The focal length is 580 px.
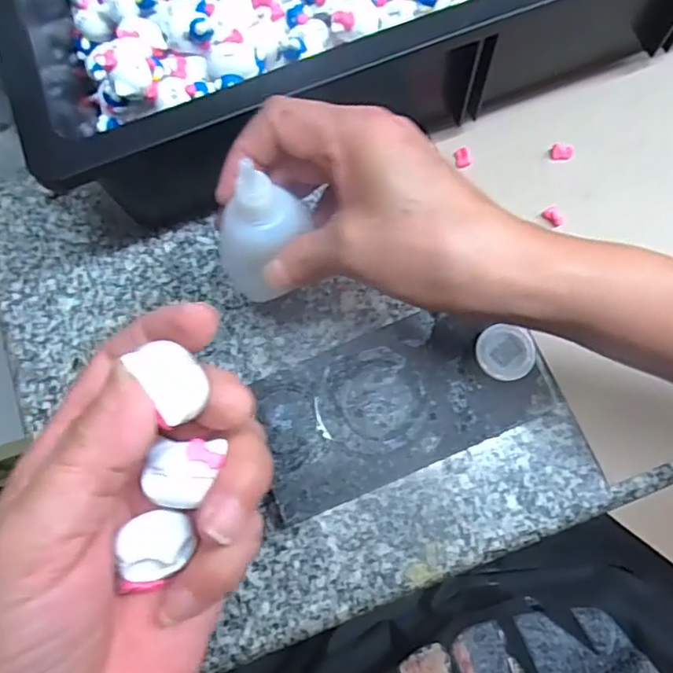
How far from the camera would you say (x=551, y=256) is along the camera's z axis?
20.7cm

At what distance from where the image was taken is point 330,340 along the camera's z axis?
32.8 centimetres

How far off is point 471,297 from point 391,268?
0.03 metres

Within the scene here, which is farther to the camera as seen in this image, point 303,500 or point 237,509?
point 303,500

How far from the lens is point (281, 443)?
0.962ft

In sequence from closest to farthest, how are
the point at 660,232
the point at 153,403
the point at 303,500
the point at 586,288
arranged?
the point at 153,403 → the point at 586,288 → the point at 303,500 → the point at 660,232

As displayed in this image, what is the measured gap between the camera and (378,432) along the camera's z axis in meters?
0.29

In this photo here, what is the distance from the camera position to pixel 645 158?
1.148ft

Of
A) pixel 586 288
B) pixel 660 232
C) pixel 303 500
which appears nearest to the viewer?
pixel 586 288

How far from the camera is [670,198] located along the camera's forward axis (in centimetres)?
34.1

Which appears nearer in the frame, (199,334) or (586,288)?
(199,334)

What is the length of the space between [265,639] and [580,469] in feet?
0.59

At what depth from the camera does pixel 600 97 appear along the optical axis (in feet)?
1.19

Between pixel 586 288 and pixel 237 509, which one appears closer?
pixel 237 509

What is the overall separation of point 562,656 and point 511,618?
29mm

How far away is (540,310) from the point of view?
211 millimetres

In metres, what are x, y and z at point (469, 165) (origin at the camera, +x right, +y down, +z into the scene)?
(0.081, -0.103, 0.350)

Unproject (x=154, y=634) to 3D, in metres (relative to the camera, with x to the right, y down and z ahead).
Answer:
(-0.056, 0.092, 0.179)

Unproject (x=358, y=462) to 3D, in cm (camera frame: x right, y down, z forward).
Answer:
(1.1, 6.3, 28.9)

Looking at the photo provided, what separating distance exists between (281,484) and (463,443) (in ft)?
0.31

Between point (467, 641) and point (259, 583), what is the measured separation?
106 mm

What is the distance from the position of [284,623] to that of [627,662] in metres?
0.15

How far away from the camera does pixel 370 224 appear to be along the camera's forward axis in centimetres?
21.8
